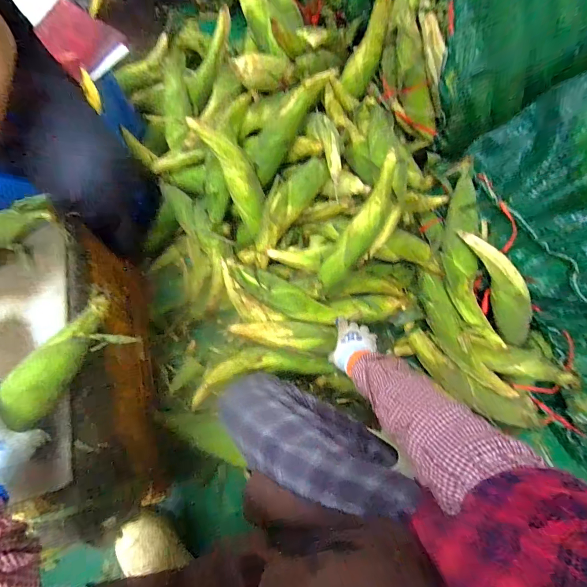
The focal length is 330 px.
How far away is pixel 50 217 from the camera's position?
0.589 metres

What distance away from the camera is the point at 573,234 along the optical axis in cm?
73.0

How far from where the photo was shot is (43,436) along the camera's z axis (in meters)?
0.438

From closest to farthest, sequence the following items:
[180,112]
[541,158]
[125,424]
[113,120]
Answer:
[125,424] < [541,158] < [113,120] < [180,112]

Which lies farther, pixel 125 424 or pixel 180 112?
pixel 180 112

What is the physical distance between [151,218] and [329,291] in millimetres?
533

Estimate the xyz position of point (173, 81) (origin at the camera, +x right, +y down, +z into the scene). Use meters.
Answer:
(-0.330, -0.583, 0.917)

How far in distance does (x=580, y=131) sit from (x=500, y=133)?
14.8 cm

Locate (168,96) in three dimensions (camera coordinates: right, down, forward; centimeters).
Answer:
(-34.7, -54.8, 92.4)

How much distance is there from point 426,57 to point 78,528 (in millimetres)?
1071

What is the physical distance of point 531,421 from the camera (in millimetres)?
778

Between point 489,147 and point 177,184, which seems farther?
point 177,184

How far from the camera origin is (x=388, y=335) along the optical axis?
0.869 meters

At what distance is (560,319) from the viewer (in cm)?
77.6

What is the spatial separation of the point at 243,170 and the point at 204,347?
1.483 ft

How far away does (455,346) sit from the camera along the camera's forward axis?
0.779 m

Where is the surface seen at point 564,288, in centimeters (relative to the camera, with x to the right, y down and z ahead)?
(60.1, -1.0, 74.4)

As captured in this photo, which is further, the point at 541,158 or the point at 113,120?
the point at 113,120

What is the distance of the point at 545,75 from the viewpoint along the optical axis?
72.1 cm

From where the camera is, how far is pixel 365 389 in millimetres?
571

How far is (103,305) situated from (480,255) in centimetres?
73.8

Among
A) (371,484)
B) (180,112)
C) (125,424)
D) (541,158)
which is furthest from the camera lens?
(180,112)

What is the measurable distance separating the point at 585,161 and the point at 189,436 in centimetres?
105.1
